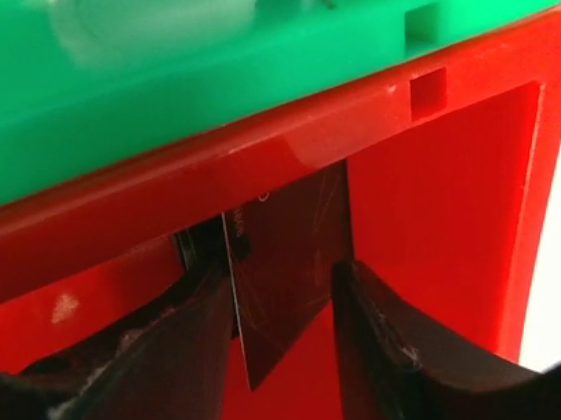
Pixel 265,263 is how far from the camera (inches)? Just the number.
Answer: 6.3
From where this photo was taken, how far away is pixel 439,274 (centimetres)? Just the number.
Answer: 14.3
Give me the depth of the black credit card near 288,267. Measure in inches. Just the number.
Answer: 6.6
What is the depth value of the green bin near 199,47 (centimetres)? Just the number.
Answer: 6.8
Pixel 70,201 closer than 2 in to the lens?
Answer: nope
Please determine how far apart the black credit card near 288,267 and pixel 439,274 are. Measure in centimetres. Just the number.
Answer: 4.6
